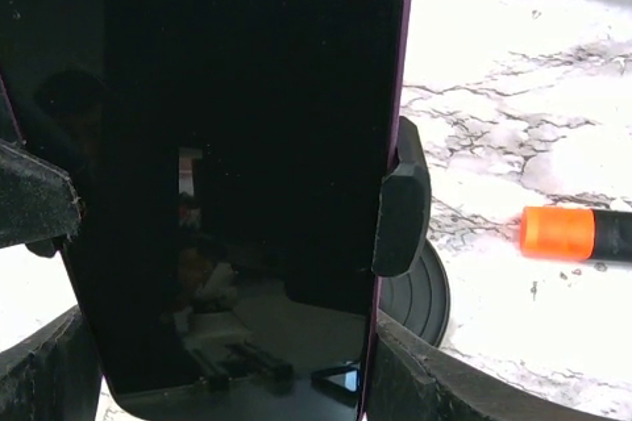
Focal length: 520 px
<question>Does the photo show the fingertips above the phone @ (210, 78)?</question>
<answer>no</answer>
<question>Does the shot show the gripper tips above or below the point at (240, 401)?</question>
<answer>above</answer>
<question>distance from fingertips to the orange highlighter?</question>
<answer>about 8.2 in</answer>
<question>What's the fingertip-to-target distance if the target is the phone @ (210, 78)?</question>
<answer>about 3.1 in</answer>
